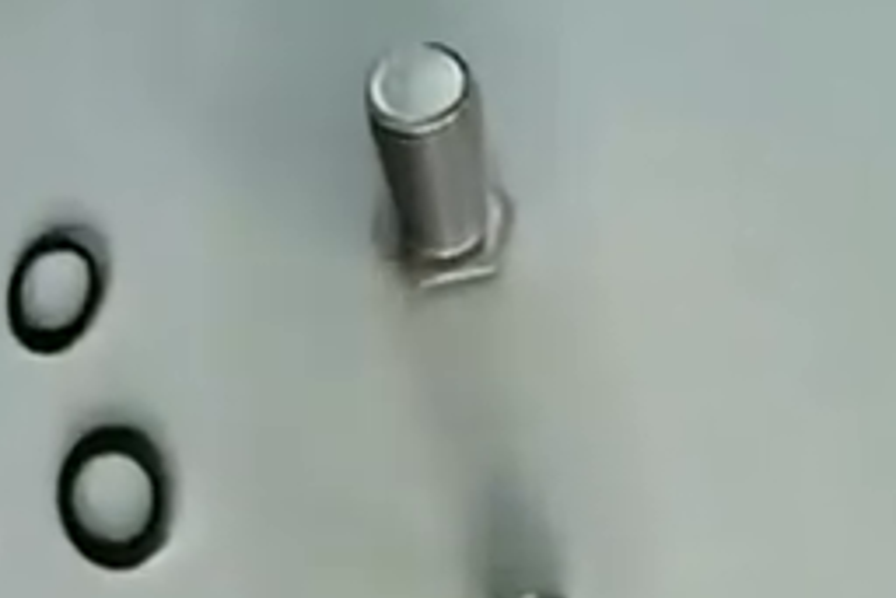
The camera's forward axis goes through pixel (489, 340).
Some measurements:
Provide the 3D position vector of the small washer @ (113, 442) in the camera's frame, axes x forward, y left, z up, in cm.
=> [16.5, 9.7, -2.7]
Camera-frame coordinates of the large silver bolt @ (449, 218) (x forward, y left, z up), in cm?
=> [14.8, 1.1, 2.3]
